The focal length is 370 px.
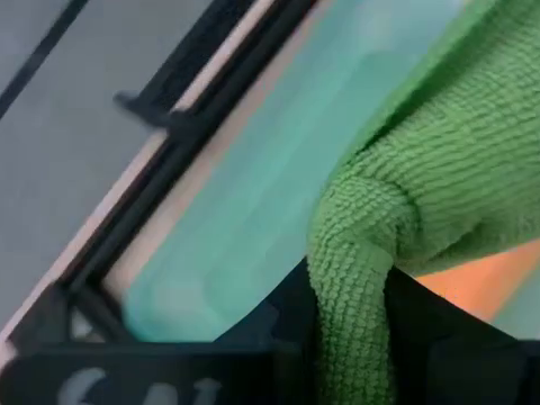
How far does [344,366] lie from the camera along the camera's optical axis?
73mm

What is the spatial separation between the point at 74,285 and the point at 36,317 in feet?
0.123

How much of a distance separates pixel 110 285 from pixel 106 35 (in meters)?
1.243

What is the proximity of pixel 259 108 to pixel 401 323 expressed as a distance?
0.241m

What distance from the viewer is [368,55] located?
0.869ft

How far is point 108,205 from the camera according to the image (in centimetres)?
31.2

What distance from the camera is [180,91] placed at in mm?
294

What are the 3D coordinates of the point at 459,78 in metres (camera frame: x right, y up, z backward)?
(0.049, 0.032, -0.090)

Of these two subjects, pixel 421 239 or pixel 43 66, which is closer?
pixel 421 239

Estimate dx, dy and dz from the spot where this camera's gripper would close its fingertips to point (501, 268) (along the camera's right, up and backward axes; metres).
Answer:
(0.127, -0.022, -0.110)

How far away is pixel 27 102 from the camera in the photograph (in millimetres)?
1355

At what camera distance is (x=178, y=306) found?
28.4 cm

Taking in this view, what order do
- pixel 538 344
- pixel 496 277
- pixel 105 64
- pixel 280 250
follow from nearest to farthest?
pixel 538 344 → pixel 496 277 → pixel 280 250 → pixel 105 64

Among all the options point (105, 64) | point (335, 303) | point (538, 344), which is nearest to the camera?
point (538, 344)

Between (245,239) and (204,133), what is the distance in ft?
0.293

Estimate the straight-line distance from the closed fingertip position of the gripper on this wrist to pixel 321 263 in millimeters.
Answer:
27

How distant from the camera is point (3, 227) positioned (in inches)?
51.88

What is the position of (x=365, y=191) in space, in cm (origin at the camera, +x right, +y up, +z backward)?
(2.3, 0.3, -8.8)

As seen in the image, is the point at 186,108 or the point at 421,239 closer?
the point at 421,239

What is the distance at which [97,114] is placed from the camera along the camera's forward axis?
1257mm

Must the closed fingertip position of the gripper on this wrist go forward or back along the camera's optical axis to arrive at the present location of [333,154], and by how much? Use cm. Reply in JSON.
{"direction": "forward", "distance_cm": 15.5}

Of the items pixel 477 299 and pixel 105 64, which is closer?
pixel 477 299

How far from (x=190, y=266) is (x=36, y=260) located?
1209mm

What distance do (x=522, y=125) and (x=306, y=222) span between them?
0.184 m

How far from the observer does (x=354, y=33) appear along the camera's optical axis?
27.1 cm

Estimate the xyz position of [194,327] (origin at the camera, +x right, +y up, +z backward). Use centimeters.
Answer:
(-5.6, -9.4, -27.8)

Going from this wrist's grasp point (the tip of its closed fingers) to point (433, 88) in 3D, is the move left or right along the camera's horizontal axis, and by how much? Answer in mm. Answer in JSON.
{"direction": "right", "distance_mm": 23}
